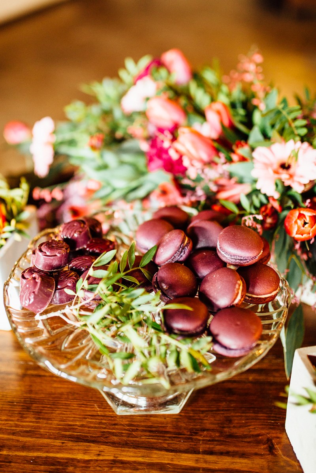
Would you mind estimating how wide the green leaf sprig located at 134,324 is?
Answer:
About 77 millimetres.
In this picture, how far from the camera is the glass cake stand located at 94,369?
Answer:
458 millimetres from the camera.
Calculate the distance from the pedestal base of stand located at 145,403 to the glass cake stand located at 94,369.
Answer:
approx 99 millimetres
Do you know how wide the burgundy macaron located at 235,331 is?
Answer:
Maybe 45 millimetres.
What's the camera's distance to the pedestal base of stand located at 145,403?
Answer:
Its depth is about 532 millimetres.
The burgundy macaron located at 235,331 is how far from the camera?
Answer:
Depth: 454 millimetres.
